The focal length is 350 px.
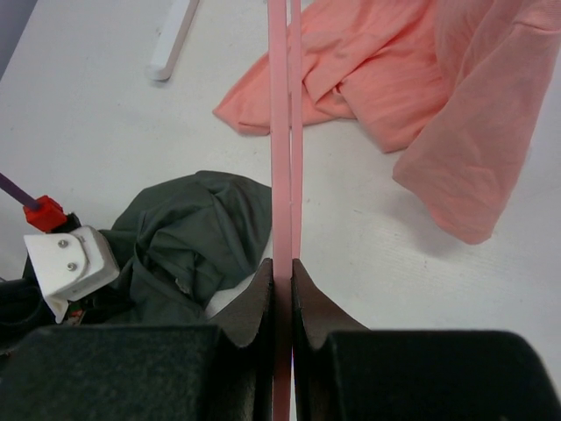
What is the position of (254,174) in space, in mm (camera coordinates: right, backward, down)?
(-44, -467, -56)

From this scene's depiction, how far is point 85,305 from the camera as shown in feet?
0.978

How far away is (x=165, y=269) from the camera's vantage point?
436 millimetres

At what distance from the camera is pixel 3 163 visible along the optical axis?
0.595m

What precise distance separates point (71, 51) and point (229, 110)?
35.2 cm

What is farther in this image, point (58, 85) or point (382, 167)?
point (58, 85)

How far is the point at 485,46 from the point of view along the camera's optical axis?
0.201m

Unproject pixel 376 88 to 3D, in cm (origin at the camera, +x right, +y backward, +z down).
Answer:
(10.5, -40.3, -15.0)

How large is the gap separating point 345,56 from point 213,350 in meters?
0.440

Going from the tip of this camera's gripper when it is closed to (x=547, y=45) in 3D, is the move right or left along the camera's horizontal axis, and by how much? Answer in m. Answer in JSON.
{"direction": "right", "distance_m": 0.114}

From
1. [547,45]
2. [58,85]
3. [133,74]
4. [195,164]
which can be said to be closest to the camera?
[547,45]

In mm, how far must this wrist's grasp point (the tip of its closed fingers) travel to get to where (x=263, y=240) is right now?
294

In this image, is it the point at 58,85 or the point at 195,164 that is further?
the point at 58,85

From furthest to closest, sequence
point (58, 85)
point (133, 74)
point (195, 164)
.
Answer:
point (58, 85)
point (133, 74)
point (195, 164)

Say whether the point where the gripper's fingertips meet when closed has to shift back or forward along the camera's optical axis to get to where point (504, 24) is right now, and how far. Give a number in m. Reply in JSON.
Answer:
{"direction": "forward", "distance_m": 0.022}

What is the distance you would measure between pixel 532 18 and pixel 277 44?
0.368ft

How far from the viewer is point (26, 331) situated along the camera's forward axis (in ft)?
0.857

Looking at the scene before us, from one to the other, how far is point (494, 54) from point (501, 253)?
279 mm

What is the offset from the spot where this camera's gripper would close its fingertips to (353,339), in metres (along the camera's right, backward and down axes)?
(0.008, 0.116, -0.006)

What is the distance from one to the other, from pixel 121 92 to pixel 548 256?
62.9cm

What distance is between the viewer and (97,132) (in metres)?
0.552

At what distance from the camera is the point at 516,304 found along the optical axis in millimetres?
361

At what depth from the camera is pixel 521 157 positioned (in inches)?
8.48

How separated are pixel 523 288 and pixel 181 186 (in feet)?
1.406

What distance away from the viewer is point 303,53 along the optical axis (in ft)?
1.462

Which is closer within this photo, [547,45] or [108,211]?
[547,45]

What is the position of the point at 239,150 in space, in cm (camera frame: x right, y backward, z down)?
(-6.6, -47.9, -9.1)
